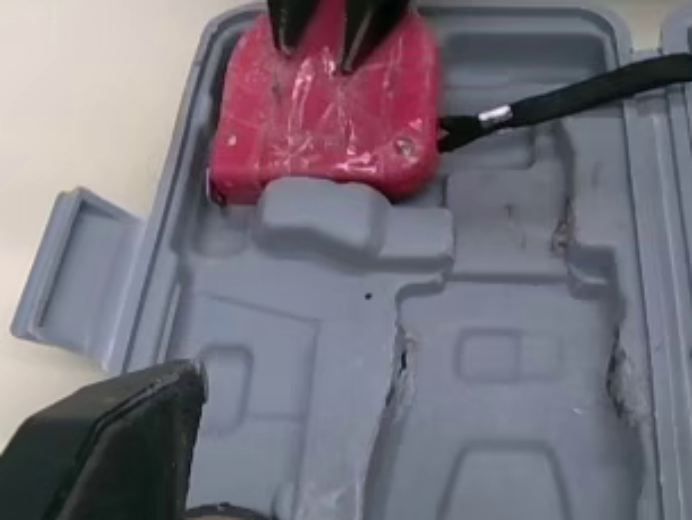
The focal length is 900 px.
(1) I want the depth gap: how far behind point <10, 489> is point <364, 94>? Reply in plain English.
Solution: Roughly 6.4 inches farther from the camera.
(2) what depth is point <625, 312> at
Reply in plain English.
Solution: Approximately 7.6 inches.
(3) Give me the direct distance from point <404, 482> to point <10, 489>. Reply in plain English.
Solution: Best guess: 5.1 inches.
(4) What depth does the camera see point <404, 482> at? Reply in plain English.
Solution: It's roughly 7.4 inches from the lens.
(5) Please report the distance between the lens and point <690, 328>. Reply in plain English.
Solution: It's 7.3 inches away.
(6) Tell me the distance from the camera to point <445, 423>. Reply in plain English.
Solution: 7.7 inches.
